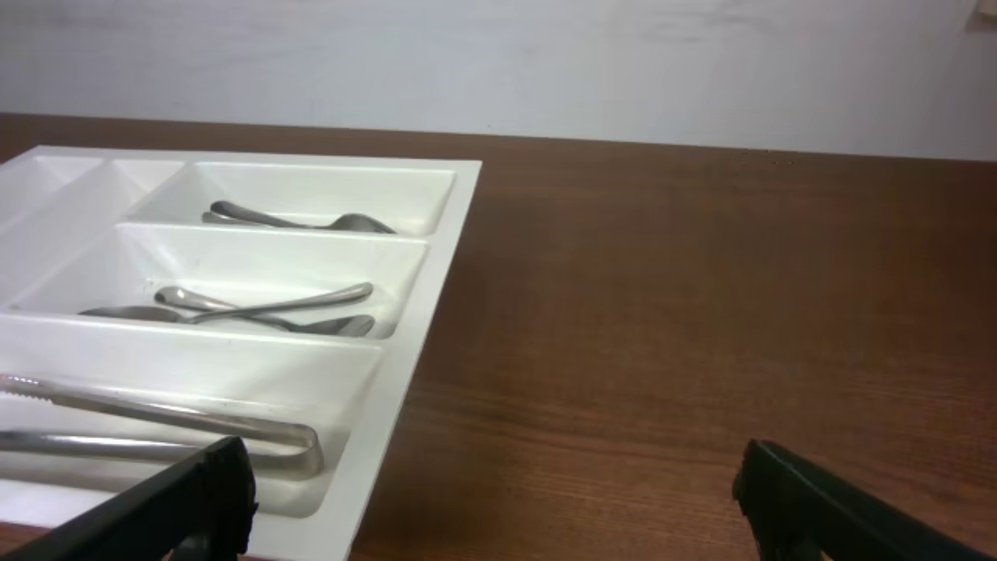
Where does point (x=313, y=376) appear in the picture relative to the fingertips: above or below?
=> above
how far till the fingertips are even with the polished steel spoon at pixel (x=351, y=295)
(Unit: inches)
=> 10
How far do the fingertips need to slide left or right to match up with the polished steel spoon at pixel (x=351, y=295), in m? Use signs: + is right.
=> -0.10
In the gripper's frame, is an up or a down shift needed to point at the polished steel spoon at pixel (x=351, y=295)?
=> down
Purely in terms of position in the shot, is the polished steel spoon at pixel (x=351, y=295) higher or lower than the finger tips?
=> higher
